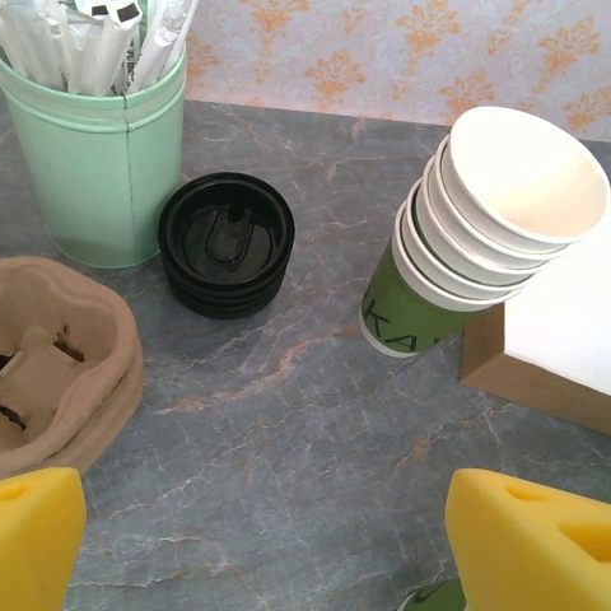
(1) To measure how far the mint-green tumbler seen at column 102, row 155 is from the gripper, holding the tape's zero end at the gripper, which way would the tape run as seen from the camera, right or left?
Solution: Left.
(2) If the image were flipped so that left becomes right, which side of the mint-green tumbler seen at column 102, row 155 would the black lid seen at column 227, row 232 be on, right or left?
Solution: Left.
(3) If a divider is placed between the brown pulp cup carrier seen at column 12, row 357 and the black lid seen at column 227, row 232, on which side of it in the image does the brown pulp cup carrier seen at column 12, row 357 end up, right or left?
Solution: Left.
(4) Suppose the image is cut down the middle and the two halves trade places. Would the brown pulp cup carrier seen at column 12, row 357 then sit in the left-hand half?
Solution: No.
